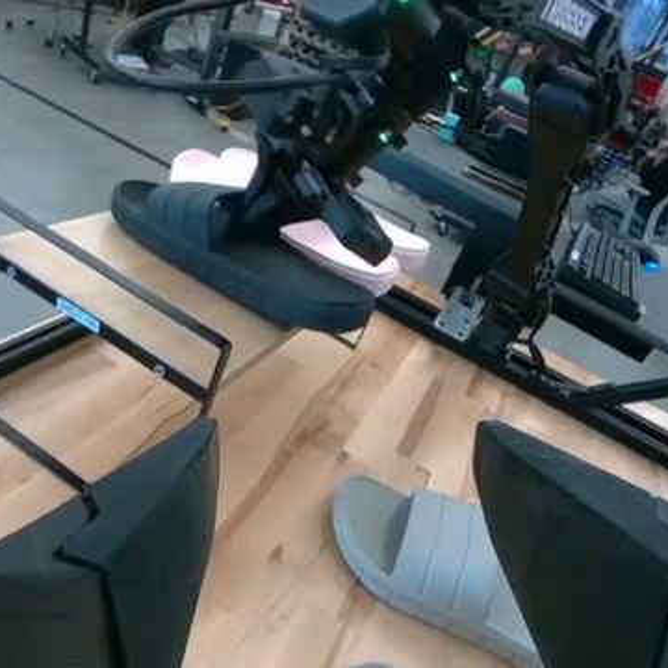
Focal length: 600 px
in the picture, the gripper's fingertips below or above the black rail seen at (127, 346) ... Below
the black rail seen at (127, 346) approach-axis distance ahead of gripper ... 241 mm
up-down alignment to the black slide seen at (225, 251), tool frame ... 34 mm down
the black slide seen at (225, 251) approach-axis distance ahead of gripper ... 336 mm
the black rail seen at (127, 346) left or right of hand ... Left
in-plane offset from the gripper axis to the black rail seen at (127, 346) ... 111 mm left, then 72 mm down
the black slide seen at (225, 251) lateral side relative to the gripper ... Left
